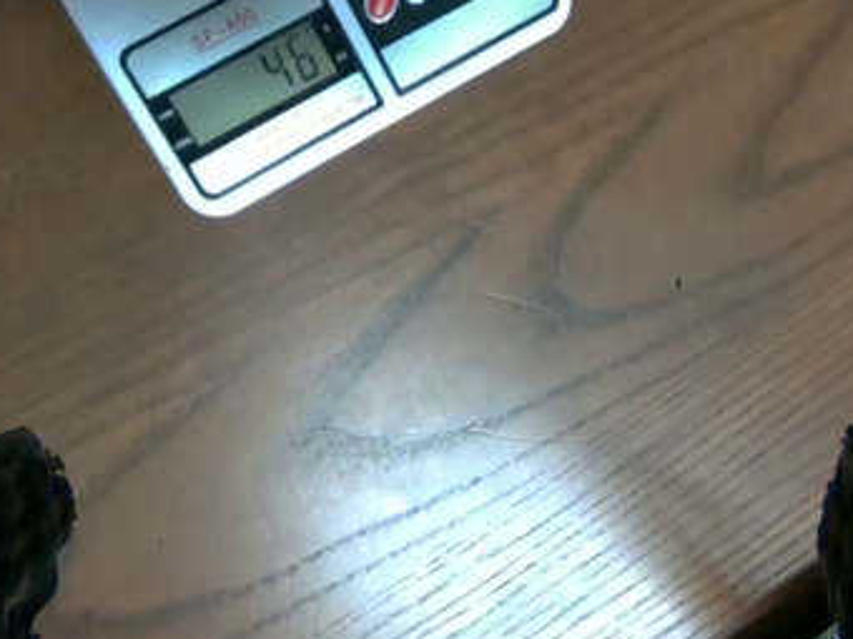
The span of the display from edge to edge is 1.9 centimetres.
The overall length of the display works out to 5.2 centimetres.
The photo places the display at a depth of 27.1 centimetres.
